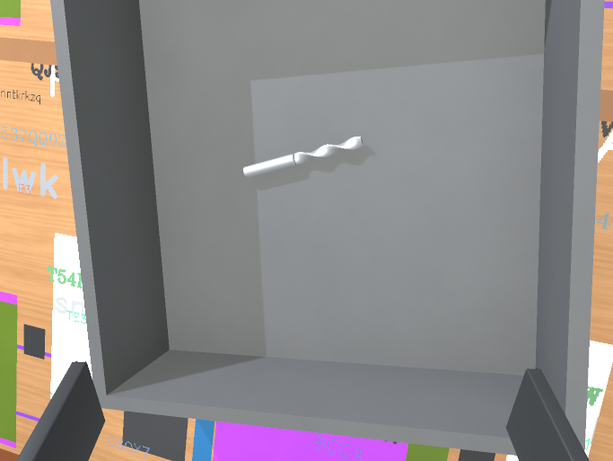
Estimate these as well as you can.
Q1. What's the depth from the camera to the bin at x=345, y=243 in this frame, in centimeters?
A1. Depth: 28.3 cm.

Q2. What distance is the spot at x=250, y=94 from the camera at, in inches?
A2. Looks like 11.2 in.

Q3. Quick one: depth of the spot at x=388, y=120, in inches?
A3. 10.5 in, roughly.

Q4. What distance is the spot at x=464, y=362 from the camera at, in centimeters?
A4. The depth is 27.5 cm.

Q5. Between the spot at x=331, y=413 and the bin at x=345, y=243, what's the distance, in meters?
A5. 0.095 m or so.

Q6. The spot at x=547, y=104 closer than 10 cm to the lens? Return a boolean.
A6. false

